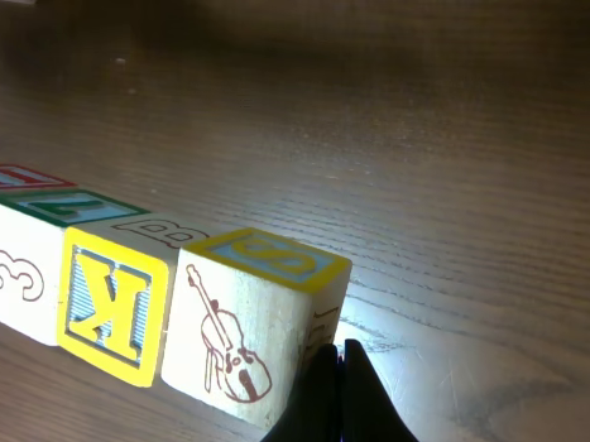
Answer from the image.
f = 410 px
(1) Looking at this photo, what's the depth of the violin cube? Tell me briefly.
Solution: Approximately 3 inches.
